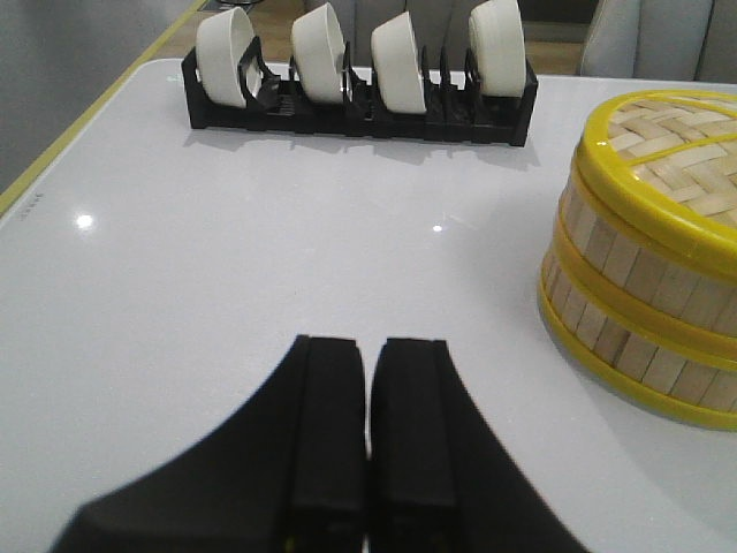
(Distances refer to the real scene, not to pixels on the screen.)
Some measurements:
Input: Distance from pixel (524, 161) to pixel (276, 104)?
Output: Around 30.6cm.
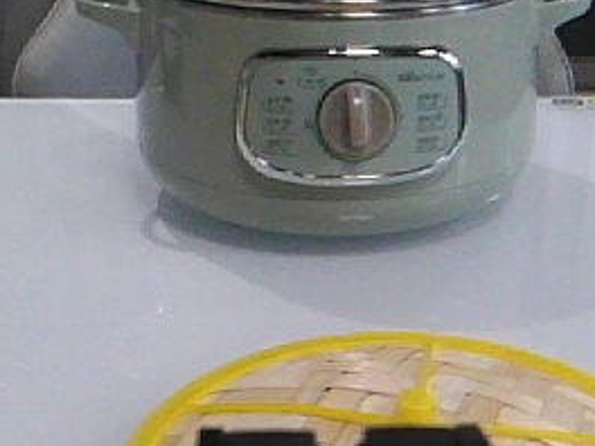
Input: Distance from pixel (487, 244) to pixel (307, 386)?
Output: Around 22.6cm.
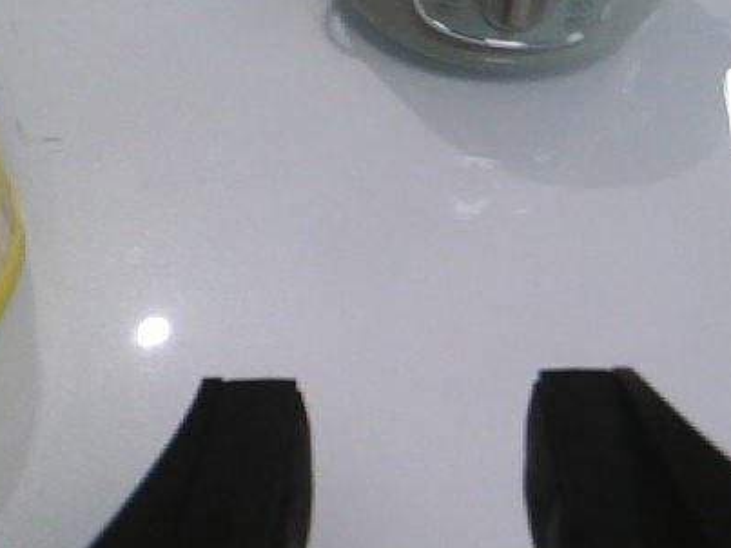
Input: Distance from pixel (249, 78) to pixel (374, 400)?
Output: Around 24.1cm.
